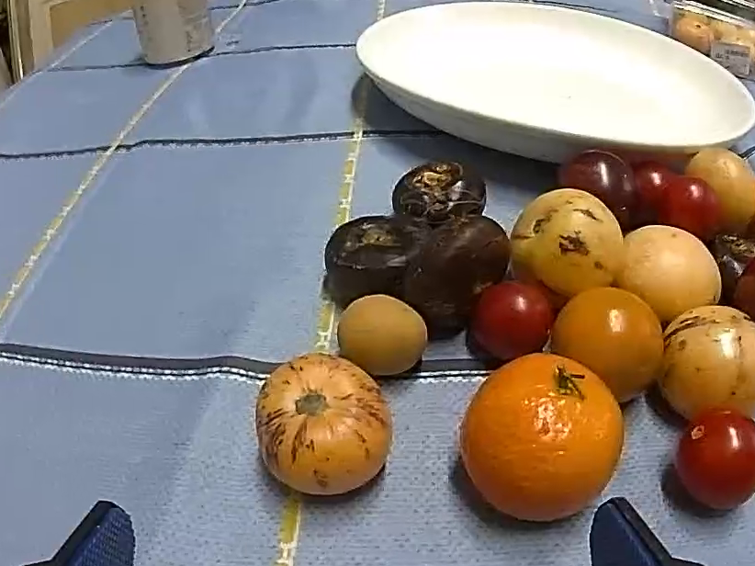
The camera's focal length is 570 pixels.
[request] If a vertical crop line were drawn between the striped yellow fruit at (322, 422) and the red tomato at (722, 458), which side, right or left, should you keep to retain the striped yellow fruit at (322, 422)?
[A] right
[B] left
[reply] B
[request] In a selfie-style mirrored version of this photo, is the red tomato at (722, 458) on the right side?
[A] yes
[B] no
[reply] B
[request] If this photo were placed immediately to the left of another photo, would the empty white oval dish at (555, 77) be closer to the join than to this photo's outer edge?
[A] yes
[B] no
[reply] A
